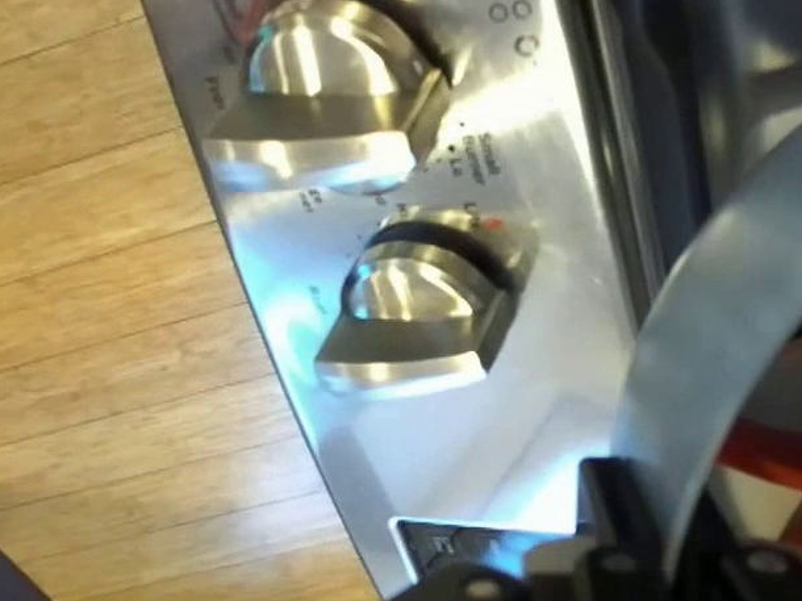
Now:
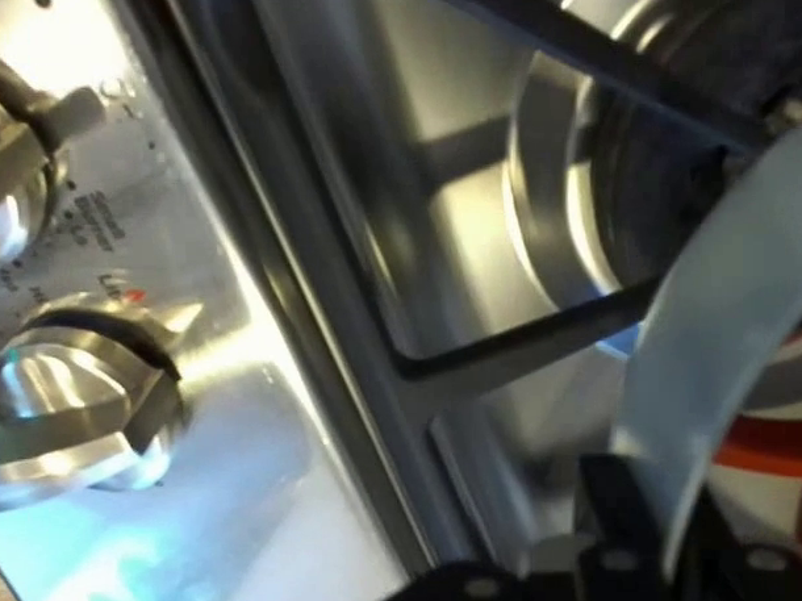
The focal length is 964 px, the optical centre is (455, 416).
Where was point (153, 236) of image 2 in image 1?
[525, 174]
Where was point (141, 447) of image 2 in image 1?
[485, 367]
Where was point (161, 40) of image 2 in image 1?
[575, 0]
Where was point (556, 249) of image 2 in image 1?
out of view
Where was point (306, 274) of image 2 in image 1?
[658, 224]
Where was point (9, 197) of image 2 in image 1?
[418, 140]
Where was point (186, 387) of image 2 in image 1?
[515, 303]
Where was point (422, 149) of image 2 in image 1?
[757, 82]
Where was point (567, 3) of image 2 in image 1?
out of view
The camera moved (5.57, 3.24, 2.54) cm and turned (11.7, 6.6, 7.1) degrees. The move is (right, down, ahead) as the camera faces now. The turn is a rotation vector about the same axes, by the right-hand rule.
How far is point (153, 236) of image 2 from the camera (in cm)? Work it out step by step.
In image 1: (525, 174)
Lens distortion: small
Without the rotation = (525, 174) rotated by (-11.7, -6.6, -7.1) degrees = (396, 376)
Shift in x = 396 - 153 = 243 px
Pixels from centre = 396 - 455 = -59 px
Depth = (focal length * move right - pixels from centre * move ahead) / shift = (964 * 5.57 - (-59) * 2.54) / 243 = (5369.48 - (-149.86)) / 243 = 5519.34 / 243 = 22.7 cm
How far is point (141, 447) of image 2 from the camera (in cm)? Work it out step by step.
In image 1: (485, 367)
Lens distortion: small
Without the rotation = (485, 367) rotated by (-11.7, -6.6, -7.1) degrees = (379, 569)
Shift in x = 379 - 141 = 238 px
Pixels from centre = 379 - 455 = -76 px
Depth = (focal length * move right - pixels from centre * move ahead) / shift = (964 * 5.57 - (-76) * 2.54) / 238 = (5369.48 - (-193.04)) / 238 = 5562.52 / 238 = 23.4 cm
